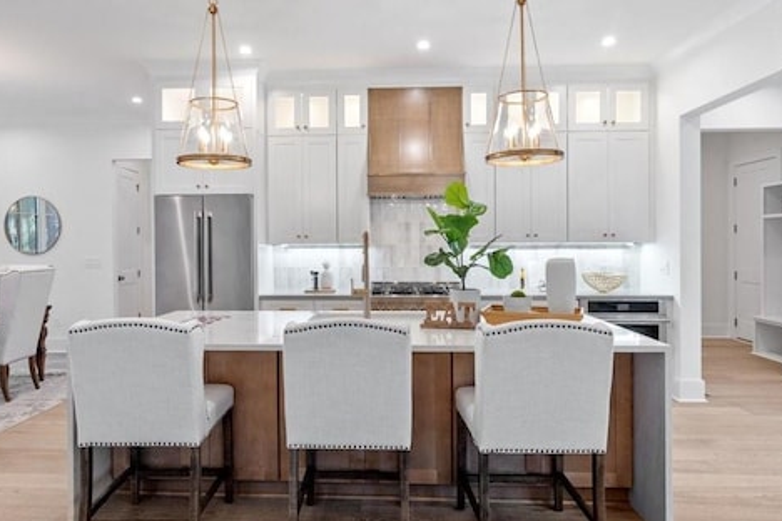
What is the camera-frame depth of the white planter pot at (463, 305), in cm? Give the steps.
Opposite edges: (465, 288), (465, 325)
True size across the view ≈ 19.5 cm
Size in the image = 325 − 288 = 37 px
Focal length ≈ 570 px
Depth = focal length × true size ÷ size in the image = 570 × 19.5 ÷ 37 = 300.4 cm
